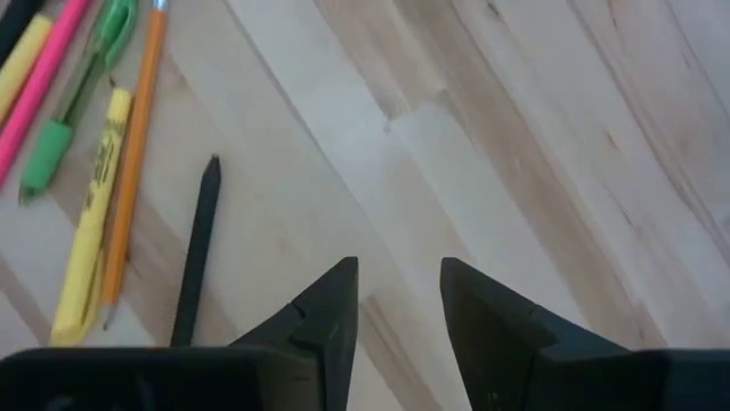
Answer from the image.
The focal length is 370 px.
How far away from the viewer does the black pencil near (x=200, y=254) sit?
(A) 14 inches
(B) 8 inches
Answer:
(B)
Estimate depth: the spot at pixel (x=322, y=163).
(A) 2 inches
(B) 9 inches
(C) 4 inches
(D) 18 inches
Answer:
(B)
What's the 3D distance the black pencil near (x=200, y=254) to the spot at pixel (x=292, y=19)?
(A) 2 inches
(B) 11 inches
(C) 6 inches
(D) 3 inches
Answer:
(C)
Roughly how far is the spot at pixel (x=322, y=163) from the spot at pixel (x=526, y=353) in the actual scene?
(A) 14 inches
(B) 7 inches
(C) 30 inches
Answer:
(B)
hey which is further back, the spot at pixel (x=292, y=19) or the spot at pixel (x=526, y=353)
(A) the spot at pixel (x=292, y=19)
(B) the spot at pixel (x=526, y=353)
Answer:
(A)
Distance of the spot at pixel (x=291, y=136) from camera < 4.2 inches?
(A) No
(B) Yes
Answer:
(A)
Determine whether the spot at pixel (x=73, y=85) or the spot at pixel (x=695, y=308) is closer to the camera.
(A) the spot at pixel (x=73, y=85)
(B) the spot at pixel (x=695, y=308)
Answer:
(A)
